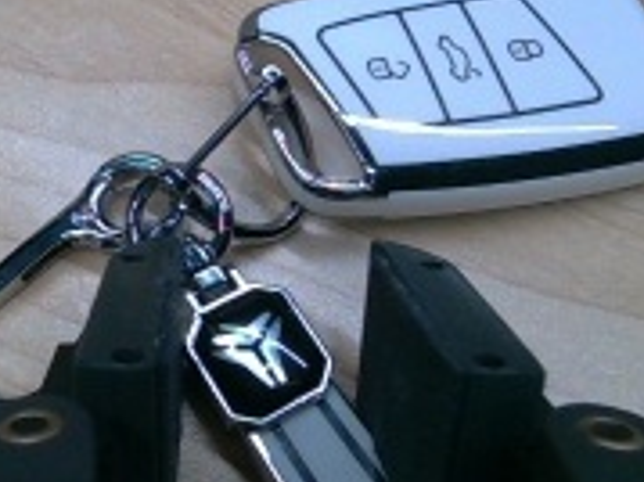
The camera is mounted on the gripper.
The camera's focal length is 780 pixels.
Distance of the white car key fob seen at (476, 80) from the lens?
Approximately 12.0 centimeters.
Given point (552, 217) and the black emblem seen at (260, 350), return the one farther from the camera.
Point (552, 217) is farther.
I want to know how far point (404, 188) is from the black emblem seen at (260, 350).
It comes to 3.2 centimeters.
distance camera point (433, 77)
It's roughly 12.0 centimeters from the lens.
